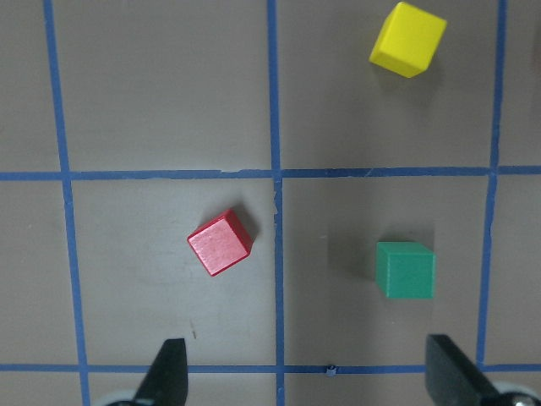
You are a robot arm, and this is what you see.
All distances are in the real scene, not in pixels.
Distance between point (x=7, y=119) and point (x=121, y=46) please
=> about 0.154 m
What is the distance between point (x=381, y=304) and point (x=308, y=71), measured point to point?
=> about 0.279 m
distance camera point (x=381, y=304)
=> about 0.462 m
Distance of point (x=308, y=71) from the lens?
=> about 0.423 m
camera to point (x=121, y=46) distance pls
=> about 0.422 m
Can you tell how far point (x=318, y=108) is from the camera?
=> about 0.429 m
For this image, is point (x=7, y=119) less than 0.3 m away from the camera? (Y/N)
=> N
